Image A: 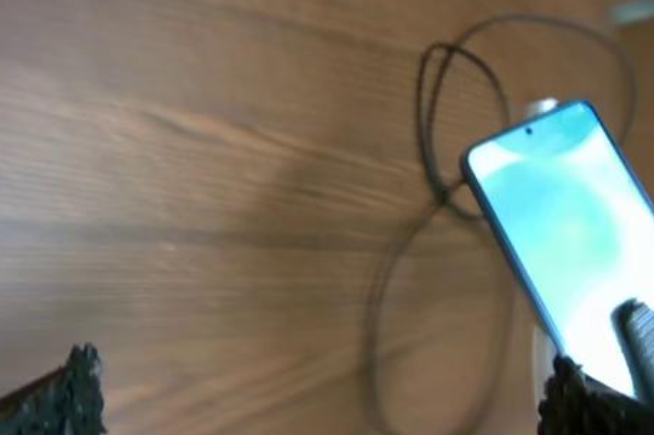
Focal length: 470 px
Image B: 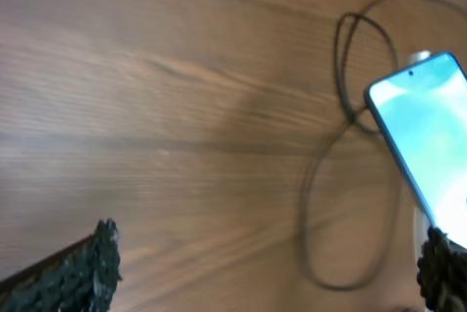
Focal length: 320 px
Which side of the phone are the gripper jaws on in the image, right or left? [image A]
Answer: left
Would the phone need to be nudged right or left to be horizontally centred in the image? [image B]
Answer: left
